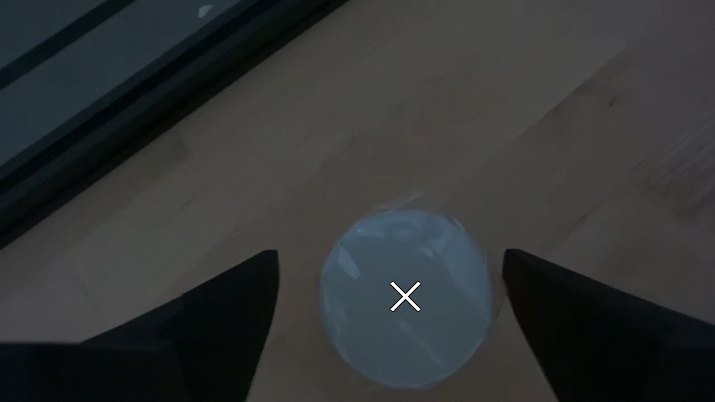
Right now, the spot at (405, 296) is 19 millimeters from the gripper tips.
